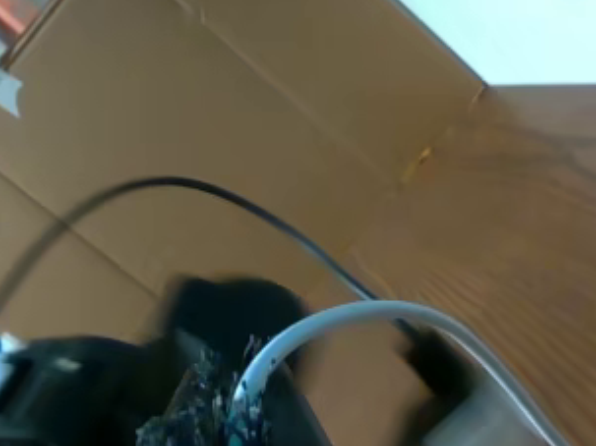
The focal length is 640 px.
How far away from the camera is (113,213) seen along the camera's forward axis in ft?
3.233

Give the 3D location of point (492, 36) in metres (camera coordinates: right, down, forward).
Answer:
(0.258, -0.251, 0.871)

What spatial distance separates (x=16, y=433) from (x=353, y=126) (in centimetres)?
81.3

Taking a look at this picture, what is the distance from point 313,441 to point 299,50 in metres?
0.957

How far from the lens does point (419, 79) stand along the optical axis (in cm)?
102.2

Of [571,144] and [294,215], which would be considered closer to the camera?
[571,144]

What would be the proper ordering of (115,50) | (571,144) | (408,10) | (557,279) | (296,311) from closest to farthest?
(296,311), (557,279), (571,144), (115,50), (408,10)

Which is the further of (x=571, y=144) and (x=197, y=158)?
(x=197, y=158)

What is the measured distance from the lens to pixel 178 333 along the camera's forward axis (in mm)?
256

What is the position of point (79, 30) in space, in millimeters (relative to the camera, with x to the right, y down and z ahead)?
(-331, -293, 921)

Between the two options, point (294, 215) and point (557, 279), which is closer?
point (557, 279)

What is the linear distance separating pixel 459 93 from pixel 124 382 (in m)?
0.867

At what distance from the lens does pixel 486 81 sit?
1041 millimetres

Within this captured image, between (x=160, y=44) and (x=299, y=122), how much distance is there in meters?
0.249

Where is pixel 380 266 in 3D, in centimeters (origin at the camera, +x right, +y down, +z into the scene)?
(11.2, 5.9, 91.2)

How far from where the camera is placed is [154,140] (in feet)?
3.195

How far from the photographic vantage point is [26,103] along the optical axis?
0.929 metres

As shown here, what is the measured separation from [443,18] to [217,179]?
413mm

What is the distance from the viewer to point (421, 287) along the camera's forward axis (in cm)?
78.8

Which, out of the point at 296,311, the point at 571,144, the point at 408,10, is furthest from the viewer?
the point at 408,10

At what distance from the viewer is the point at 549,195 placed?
70.6 centimetres

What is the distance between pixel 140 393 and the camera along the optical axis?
0.280 metres

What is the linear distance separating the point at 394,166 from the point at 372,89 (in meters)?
0.128
